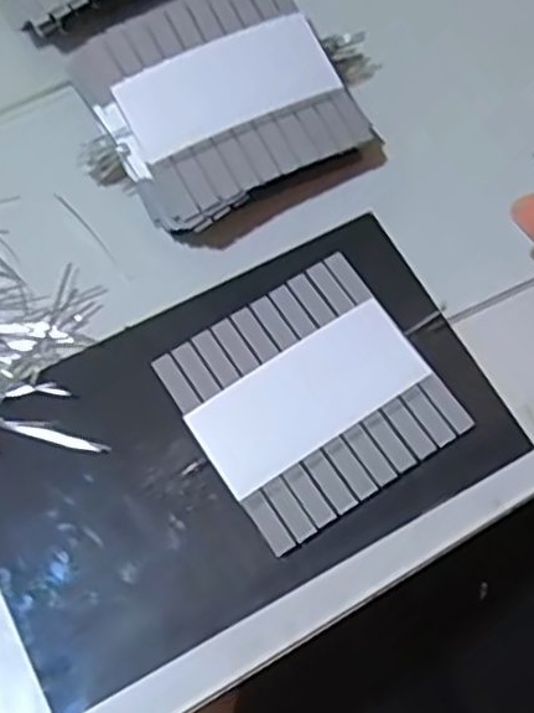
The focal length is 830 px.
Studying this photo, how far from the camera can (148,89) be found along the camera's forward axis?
0.994 ft

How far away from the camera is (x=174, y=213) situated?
293 millimetres

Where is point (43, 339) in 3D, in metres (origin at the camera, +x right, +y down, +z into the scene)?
(-0.077, -0.006, 0.293)

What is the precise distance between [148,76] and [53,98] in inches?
2.01

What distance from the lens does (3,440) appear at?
0.28m

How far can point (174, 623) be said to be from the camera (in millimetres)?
259

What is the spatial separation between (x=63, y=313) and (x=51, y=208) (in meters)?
0.04

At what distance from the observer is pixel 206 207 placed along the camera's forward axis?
0.29 metres

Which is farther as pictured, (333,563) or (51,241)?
(51,241)

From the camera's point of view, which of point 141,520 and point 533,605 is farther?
point 533,605

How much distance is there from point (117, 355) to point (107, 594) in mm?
80

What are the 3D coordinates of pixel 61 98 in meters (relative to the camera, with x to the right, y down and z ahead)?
(-0.081, -0.101, 0.333)

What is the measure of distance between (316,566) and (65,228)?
0.15 meters

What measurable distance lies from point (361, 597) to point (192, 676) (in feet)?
0.19

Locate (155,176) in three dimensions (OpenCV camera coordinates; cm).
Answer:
(-3.9, -6.3, 29.6)

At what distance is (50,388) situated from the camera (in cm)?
28.5

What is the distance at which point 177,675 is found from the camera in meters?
0.25

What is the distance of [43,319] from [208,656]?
12.8 centimetres

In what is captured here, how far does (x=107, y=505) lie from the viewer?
0.886 ft

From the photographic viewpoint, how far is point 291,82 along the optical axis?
0.31 m

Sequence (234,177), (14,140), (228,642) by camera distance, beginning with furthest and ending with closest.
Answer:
(14,140) → (234,177) → (228,642)

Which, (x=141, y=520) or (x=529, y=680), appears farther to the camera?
(x=529, y=680)

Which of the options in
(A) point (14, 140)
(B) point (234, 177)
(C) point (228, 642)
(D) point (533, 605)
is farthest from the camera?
(D) point (533, 605)
